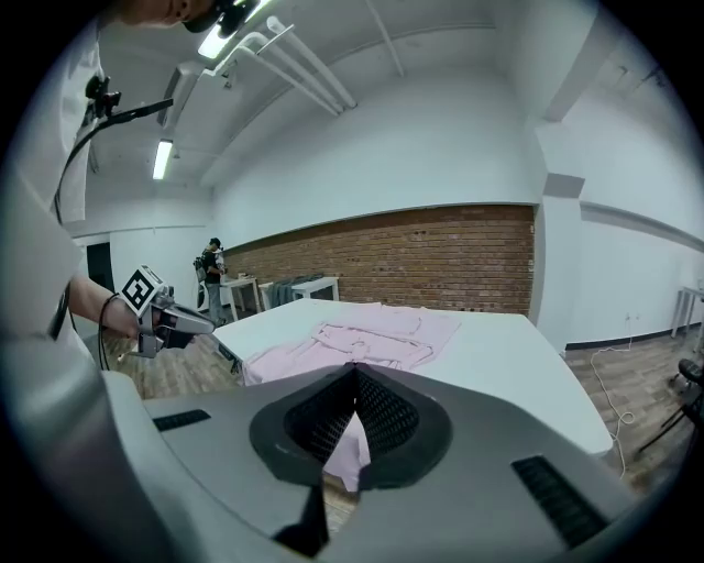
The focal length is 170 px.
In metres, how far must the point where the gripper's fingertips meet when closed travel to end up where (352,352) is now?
0.333

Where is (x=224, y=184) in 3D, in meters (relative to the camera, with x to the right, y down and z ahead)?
(-2.874, -2.206, 2.746)

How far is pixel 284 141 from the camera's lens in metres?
1.835

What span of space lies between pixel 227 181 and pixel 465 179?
423.2cm

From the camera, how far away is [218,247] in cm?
239.2

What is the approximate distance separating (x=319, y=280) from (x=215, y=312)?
2.309 meters

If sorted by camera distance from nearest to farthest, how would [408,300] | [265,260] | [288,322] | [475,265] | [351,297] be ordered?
[288,322]
[475,265]
[408,300]
[351,297]
[265,260]

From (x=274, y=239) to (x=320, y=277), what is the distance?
45.39 inches

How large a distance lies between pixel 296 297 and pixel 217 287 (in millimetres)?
2071

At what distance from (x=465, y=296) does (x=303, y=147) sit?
8.472ft

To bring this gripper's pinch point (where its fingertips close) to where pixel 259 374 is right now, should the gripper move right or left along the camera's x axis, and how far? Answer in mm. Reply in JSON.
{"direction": "left", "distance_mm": 236}

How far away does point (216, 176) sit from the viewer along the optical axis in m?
2.631

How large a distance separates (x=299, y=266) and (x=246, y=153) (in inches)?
97.36

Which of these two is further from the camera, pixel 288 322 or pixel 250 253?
pixel 250 253

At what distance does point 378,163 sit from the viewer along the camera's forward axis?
141.4 centimetres

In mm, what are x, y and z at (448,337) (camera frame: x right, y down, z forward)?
(277, 158, 449)

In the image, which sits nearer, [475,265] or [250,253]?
[475,265]

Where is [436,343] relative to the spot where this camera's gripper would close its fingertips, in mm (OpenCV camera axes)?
(230, 112, 315)

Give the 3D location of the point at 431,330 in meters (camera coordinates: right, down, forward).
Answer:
(0.243, 0.148, 0.496)

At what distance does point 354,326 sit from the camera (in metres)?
0.581

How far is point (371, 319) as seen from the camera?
2.086ft

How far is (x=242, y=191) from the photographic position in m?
2.461

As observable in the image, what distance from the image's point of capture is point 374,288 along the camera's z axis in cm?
184.1

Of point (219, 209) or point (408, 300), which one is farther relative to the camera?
point (219, 209)

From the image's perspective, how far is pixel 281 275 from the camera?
98.73 inches

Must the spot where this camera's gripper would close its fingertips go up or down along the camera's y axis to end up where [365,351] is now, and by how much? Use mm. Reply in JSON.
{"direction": "down", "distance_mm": 120}

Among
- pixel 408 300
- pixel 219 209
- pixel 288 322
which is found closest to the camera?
pixel 288 322
